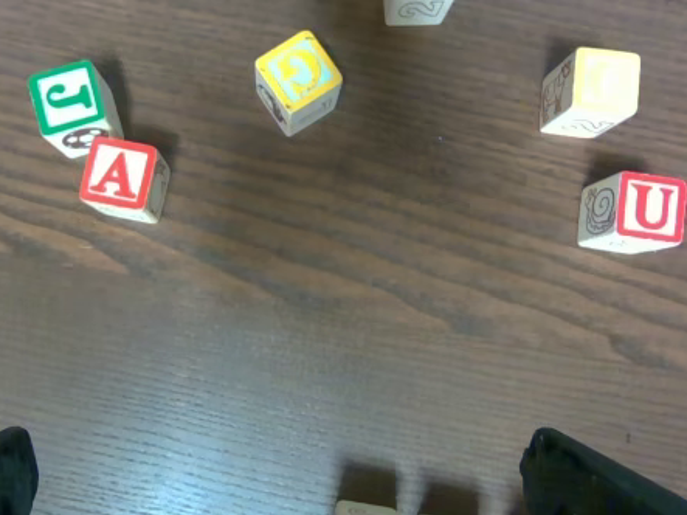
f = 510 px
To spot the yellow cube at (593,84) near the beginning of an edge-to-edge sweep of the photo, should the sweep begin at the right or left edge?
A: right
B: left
A
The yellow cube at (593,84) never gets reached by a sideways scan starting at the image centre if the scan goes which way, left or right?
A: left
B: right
A
